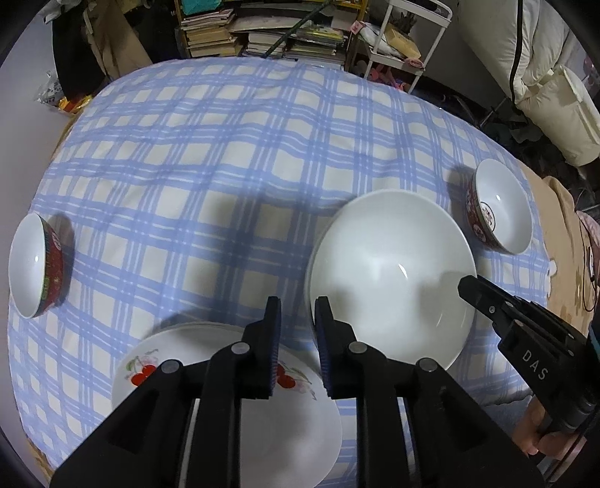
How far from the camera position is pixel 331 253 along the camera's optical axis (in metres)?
0.160

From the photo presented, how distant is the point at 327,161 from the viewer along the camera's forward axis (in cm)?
21.9

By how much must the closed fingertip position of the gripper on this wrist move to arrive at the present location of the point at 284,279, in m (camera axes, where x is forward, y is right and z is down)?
(0.052, -0.009, -0.007)

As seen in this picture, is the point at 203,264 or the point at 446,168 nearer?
the point at 203,264

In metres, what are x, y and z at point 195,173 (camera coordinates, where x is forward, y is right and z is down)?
(0.196, -0.096, -0.067)

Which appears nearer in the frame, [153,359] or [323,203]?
[153,359]

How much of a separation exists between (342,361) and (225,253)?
0.133 meters

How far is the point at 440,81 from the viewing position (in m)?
0.851

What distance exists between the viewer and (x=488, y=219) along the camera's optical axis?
0.215m

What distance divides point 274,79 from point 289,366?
324mm

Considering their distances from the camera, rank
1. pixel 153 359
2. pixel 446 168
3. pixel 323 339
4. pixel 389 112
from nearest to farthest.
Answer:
pixel 323 339, pixel 153 359, pixel 446 168, pixel 389 112

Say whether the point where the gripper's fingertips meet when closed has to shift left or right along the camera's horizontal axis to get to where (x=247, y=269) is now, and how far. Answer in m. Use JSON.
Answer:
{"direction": "left", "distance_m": 0.039}

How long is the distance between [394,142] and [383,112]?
5.7cm

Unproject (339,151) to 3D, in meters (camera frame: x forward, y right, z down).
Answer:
(0.225, 0.044, -0.097)

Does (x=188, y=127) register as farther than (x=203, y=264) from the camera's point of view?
Yes

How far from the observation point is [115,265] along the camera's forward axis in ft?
0.549

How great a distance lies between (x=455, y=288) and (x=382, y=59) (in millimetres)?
744

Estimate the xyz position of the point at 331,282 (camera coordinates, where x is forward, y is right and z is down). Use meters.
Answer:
(0.166, 0.025, 0.028)

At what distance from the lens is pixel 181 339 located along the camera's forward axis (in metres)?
0.136

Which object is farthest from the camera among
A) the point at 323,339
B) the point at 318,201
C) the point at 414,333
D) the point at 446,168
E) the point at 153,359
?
the point at 446,168

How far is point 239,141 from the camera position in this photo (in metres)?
0.207

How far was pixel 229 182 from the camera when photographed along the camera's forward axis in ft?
0.632

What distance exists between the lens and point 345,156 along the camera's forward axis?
0.733 ft

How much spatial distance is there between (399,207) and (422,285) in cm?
7.1

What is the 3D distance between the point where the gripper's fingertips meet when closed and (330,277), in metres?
0.043

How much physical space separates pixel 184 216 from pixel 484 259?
1.059 ft

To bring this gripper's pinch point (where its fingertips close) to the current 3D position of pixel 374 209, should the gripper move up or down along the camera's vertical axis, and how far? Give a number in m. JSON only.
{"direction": "up", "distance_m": 0.059}
